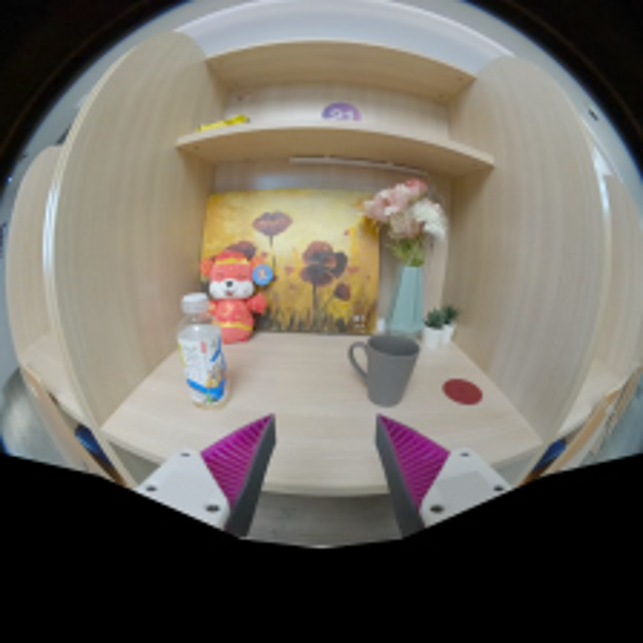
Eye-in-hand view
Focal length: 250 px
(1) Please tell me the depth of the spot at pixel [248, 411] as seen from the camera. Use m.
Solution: It's about 0.370 m away.
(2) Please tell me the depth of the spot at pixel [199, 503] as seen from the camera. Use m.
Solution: It's about 0.060 m away.
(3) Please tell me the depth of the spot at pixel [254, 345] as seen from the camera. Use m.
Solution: It's about 0.598 m away.
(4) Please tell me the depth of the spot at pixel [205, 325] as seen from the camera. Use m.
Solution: It's about 0.328 m away.
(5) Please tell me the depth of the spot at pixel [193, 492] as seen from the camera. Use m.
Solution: It's about 0.066 m away.
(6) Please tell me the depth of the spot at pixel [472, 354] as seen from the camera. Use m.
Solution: It's about 0.559 m away.
